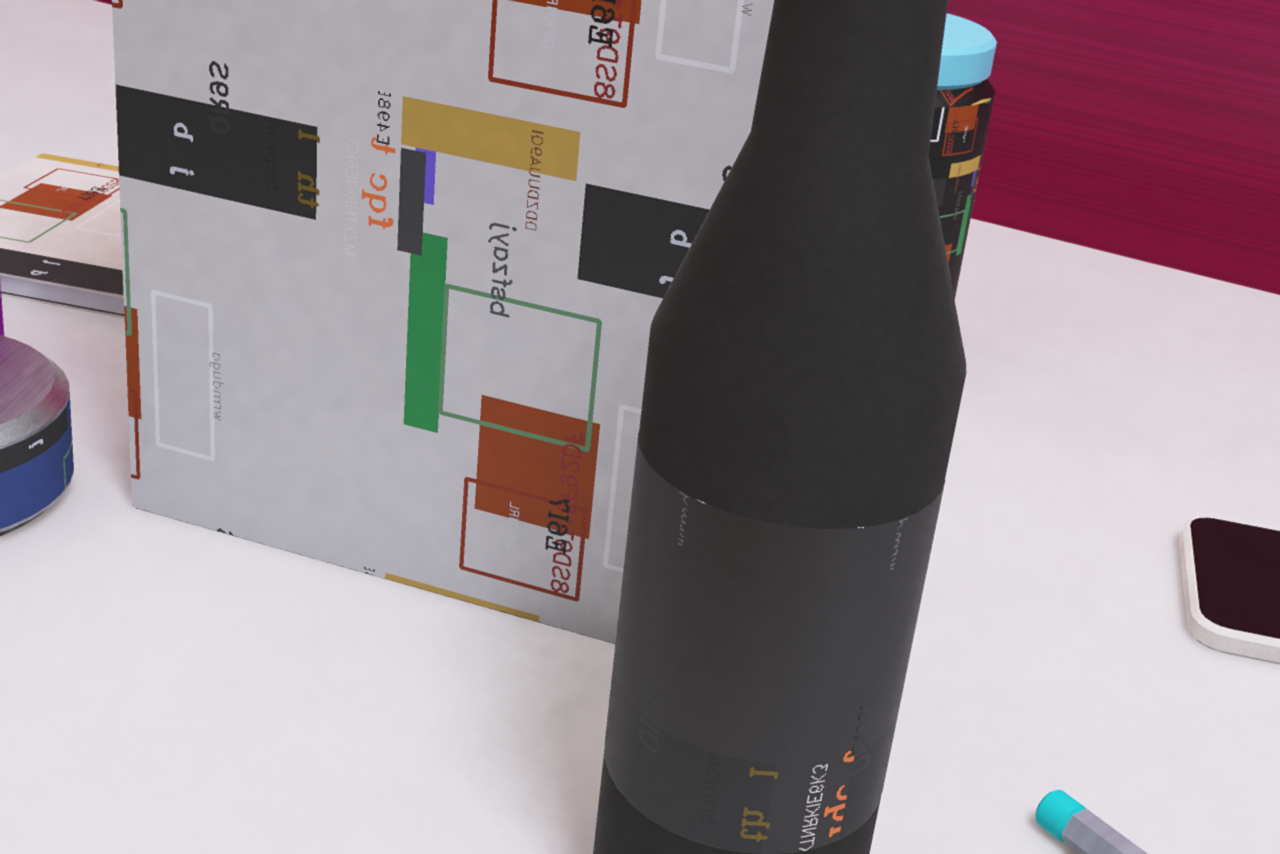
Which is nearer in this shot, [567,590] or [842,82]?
[842,82]

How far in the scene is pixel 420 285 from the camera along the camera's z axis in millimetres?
449

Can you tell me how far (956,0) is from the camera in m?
0.972

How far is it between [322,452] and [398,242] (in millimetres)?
70

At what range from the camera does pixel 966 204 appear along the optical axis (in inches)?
25.41

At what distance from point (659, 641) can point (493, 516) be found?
0.146 metres

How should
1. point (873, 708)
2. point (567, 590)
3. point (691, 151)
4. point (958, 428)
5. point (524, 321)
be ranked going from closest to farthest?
point (873, 708) → point (691, 151) → point (524, 321) → point (567, 590) → point (958, 428)

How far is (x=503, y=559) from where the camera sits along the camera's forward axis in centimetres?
47.6

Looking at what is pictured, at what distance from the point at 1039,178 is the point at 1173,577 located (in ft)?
1.610

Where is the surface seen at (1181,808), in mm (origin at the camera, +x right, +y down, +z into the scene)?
(137, 96, 435)

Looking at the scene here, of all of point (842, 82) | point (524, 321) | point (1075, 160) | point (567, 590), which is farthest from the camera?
point (1075, 160)

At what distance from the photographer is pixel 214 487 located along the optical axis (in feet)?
1.641

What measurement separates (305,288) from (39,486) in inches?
4.13

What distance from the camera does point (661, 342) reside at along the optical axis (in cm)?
31.6

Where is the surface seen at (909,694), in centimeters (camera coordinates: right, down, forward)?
(7.3, 7.3, 46.8)

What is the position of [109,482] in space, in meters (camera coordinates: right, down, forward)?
(-0.162, 0.017, 0.527)

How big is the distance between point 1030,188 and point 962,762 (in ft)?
2.000

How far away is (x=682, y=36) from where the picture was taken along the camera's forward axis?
399 mm

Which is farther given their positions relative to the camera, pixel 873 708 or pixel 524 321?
pixel 524 321

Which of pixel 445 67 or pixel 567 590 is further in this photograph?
pixel 567 590

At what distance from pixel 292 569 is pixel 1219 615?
270 mm

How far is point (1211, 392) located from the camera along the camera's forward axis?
67.1 cm

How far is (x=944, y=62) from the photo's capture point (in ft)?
2.000
